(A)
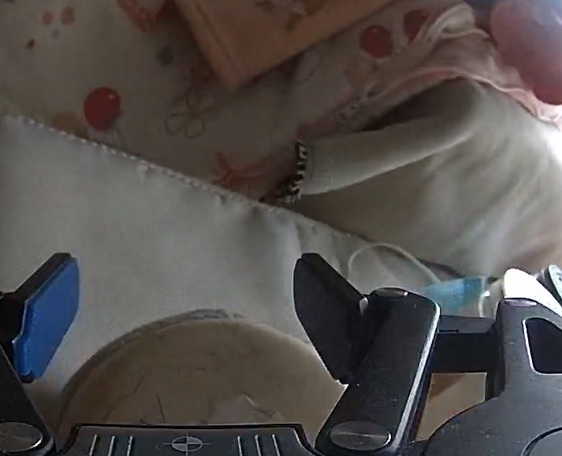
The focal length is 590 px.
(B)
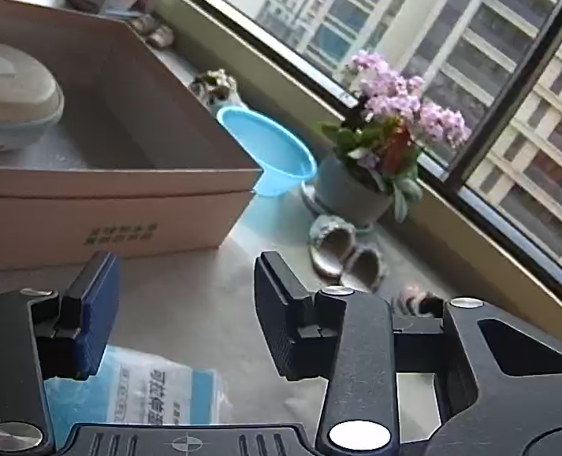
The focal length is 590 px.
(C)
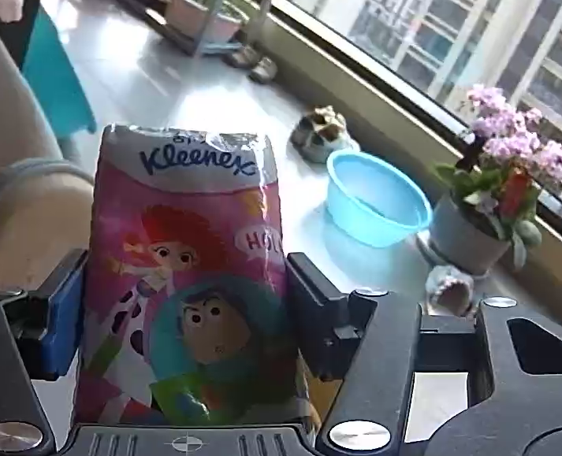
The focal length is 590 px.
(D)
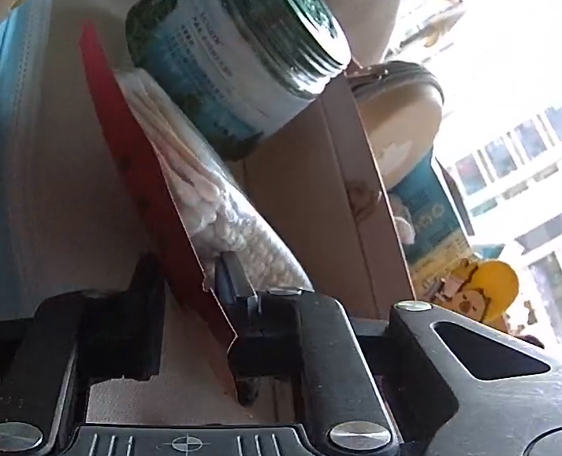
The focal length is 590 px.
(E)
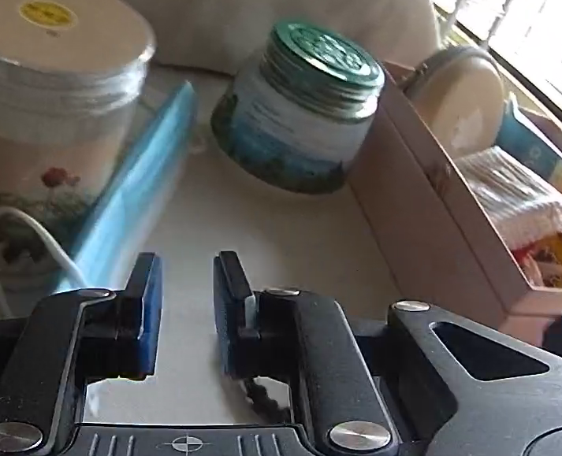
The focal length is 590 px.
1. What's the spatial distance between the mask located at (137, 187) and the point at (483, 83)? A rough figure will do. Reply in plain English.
Roughly 240 millimeters.
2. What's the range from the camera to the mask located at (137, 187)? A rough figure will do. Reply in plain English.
It's about 228 millimeters away.
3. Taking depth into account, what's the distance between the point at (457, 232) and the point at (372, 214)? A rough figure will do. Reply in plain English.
Looks like 71 millimeters.
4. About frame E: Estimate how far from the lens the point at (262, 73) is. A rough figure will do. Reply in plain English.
About 289 millimeters from the camera.
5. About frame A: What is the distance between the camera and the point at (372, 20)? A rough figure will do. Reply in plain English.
I'd estimate 347 millimeters.
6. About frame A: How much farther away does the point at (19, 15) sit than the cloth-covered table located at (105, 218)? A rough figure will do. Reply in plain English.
It's 70 millimeters deeper.
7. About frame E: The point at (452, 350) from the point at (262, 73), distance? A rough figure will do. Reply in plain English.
I get 224 millimeters.
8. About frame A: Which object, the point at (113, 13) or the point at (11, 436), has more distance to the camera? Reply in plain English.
It's the point at (113, 13).
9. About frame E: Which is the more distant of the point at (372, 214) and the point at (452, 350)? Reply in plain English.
It's the point at (372, 214).
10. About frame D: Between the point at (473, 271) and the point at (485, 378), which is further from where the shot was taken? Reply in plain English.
That's the point at (473, 271).
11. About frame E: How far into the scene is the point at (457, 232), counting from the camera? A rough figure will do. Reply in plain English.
Close to 284 millimeters.
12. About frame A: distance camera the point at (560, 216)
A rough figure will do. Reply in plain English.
443 millimeters.
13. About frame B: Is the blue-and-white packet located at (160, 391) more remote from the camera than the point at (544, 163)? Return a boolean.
False
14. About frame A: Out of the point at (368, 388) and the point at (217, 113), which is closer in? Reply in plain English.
Going with the point at (368, 388).
